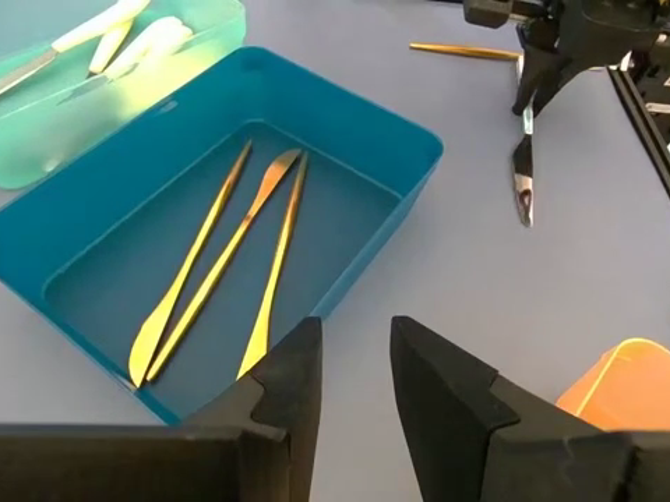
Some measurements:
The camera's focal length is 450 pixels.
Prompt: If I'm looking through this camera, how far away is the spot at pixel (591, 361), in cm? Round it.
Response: The camera is 31 centimeters from the spot at pixel (591, 361).

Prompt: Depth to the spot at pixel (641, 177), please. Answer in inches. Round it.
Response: The camera is 17 inches from the spot at pixel (641, 177).

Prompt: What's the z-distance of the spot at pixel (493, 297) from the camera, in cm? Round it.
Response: Its depth is about 33 centimeters.

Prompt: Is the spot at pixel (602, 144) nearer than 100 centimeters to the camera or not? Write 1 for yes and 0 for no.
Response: 1

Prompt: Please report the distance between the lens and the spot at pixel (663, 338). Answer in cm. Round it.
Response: Looks like 33 centimeters.

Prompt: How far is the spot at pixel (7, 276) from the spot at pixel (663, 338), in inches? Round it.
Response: ~17 inches

